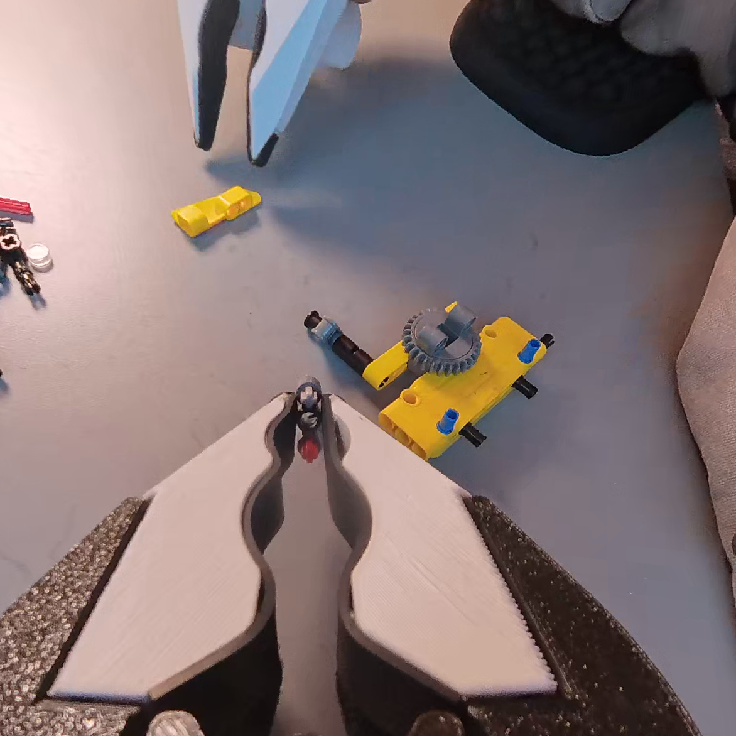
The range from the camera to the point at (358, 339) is 209 millimetres.
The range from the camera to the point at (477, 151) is 292 millimetres.
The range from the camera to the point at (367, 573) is 77 millimetres.
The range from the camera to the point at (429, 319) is 196 millimetres.
